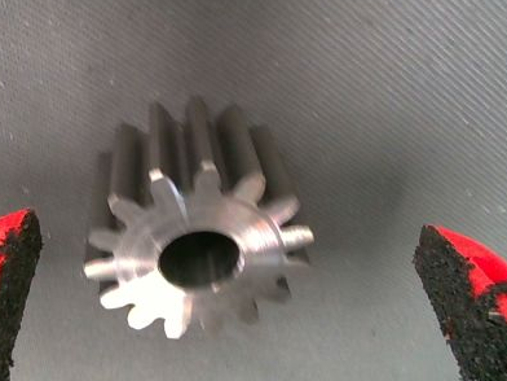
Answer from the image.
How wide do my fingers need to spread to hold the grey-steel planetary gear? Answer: 41mm
